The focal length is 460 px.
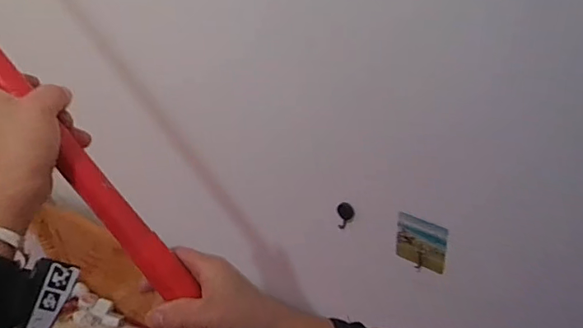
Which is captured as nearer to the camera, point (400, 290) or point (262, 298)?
point (262, 298)

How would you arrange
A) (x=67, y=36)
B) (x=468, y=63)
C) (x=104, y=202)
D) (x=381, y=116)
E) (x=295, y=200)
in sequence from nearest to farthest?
(x=104, y=202), (x=468, y=63), (x=381, y=116), (x=295, y=200), (x=67, y=36)

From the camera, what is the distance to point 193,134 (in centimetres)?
93.4

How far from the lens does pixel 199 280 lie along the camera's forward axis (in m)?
0.375

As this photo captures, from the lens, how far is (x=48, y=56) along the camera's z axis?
1.065 metres

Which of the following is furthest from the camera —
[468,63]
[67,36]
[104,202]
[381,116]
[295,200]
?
[67,36]

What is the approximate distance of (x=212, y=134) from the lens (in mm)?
906

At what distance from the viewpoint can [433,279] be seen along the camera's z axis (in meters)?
0.682

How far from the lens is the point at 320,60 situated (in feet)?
2.153

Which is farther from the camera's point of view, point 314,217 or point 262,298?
point 314,217

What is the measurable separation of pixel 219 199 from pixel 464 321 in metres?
0.530

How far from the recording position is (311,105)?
69.7cm

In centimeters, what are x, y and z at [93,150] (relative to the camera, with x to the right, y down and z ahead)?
(-46.6, -3.2, 109.2)

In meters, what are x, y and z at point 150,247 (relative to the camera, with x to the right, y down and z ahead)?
(-0.114, 0.067, 0.373)

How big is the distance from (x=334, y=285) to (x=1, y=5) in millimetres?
975

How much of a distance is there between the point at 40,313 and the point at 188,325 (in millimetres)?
101

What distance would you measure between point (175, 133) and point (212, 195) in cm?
15.2

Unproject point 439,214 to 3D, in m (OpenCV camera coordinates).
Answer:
(0.194, 0.067, 0.603)

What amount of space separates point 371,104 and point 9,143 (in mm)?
414

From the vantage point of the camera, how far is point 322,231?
0.790m

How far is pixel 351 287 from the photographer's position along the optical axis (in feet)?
2.621

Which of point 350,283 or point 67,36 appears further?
point 67,36

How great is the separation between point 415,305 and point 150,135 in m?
0.695
